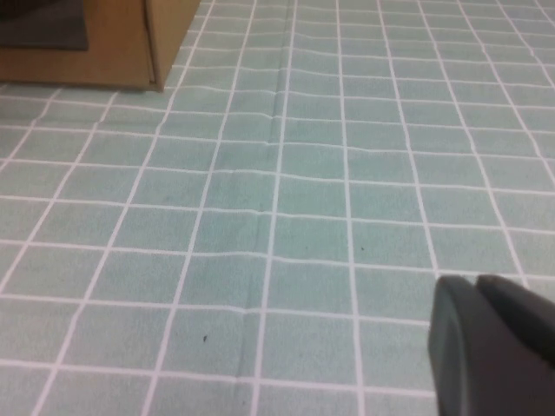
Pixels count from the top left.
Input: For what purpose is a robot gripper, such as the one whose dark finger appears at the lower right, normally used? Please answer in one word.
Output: Grasping
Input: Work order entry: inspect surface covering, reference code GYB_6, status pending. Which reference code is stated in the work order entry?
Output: GYB_6
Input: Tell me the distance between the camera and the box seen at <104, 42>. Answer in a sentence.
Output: The depth of the box seen at <104, 42> is 415 mm.
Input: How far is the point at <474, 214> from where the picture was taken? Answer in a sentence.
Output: Looking through the camera, the point at <474, 214> is about 340 mm away.
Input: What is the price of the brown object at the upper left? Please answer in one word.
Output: Unknown
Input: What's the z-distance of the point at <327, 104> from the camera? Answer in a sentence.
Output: From the viewpoint of this photo, the point at <327, 104> is 441 mm away.
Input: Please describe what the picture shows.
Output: The picture shows a pale green surface marked with a grid of whitish lines, with part of a brown, box-like object at the upper left and a dark, blurred shape at the lower right.
